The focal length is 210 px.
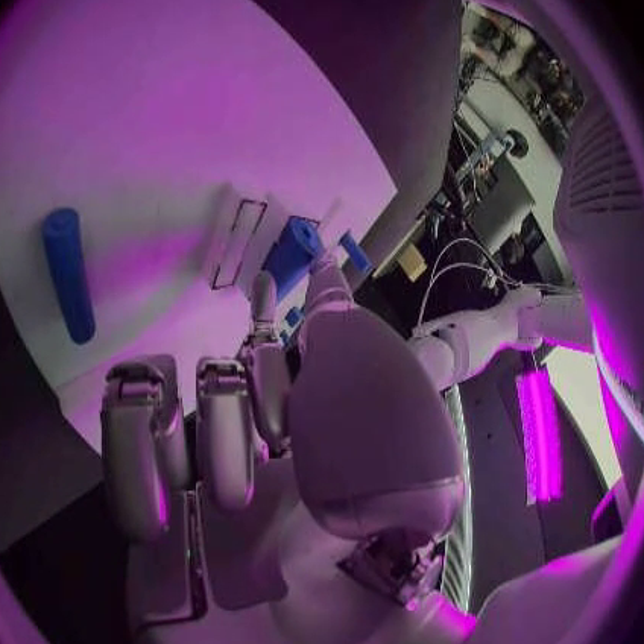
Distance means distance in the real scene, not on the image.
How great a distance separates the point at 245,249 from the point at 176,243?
0.04 metres

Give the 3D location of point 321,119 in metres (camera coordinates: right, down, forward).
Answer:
(0.002, -0.099, 0.103)

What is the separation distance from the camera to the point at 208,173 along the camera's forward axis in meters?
0.08

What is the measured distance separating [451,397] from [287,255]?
11.068ft

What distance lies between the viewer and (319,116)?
100 mm

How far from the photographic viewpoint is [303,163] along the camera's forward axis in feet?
0.39

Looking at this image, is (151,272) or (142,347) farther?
(142,347)

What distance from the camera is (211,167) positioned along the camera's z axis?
77 millimetres

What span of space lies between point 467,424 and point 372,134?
2973 millimetres

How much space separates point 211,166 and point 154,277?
0.06 m

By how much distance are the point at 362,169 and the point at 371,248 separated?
10.15 inches

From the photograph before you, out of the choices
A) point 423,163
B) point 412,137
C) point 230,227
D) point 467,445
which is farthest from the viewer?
point 467,445

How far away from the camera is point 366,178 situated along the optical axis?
19.6cm

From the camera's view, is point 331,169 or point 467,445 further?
point 467,445

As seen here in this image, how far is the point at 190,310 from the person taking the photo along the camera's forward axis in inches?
5.26

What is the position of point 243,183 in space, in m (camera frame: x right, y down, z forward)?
(-0.042, -0.062, 0.098)

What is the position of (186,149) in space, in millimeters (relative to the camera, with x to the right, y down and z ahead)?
(-54, -59, 62)

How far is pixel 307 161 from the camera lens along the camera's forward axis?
0.402 ft

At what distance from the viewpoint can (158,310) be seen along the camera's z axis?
0.11 meters

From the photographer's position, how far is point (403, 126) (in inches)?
6.70

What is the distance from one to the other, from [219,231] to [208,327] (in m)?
0.09

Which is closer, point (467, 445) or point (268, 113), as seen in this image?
point (268, 113)

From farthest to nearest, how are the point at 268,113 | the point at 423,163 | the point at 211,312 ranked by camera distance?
1. the point at 423,163
2. the point at 211,312
3. the point at 268,113
